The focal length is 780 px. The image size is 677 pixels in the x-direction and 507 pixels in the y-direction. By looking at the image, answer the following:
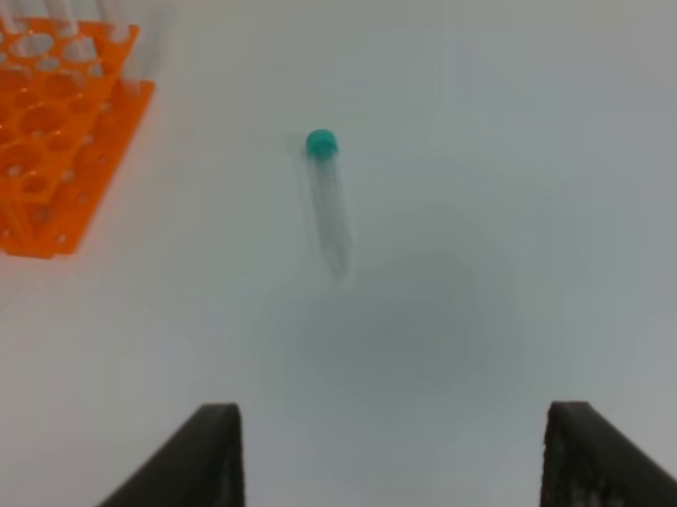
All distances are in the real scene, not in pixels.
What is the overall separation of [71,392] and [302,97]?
262 millimetres

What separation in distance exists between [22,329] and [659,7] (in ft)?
1.720

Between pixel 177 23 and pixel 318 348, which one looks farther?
pixel 177 23

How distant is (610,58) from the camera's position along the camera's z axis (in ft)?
1.908

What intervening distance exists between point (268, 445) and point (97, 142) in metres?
0.241

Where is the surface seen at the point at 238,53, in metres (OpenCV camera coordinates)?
(-0.074, -0.149, 0.591)

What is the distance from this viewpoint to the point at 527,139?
525 mm

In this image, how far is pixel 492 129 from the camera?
0.533 meters

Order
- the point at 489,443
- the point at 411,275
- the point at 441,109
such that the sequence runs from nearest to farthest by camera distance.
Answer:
the point at 489,443, the point at 411,275, the point at 441,109

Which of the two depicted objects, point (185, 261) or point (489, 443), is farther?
point (185, 261)

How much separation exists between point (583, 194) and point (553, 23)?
189mm

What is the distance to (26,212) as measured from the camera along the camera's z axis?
45.1 centimetres

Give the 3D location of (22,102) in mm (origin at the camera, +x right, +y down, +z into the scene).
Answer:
(-190, -91, 488)

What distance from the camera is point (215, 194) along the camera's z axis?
19.54 inches

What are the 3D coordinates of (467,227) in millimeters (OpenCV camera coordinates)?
(78, -16, 473)

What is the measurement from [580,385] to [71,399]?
25.5cm

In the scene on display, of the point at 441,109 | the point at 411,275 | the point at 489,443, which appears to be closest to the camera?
the point at 489,443

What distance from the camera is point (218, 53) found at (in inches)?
23.25

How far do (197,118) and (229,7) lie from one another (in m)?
0.135

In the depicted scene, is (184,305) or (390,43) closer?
(184,305)

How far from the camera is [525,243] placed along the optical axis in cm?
46.3

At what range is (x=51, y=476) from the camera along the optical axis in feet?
1.222

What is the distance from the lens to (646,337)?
1.365 ft
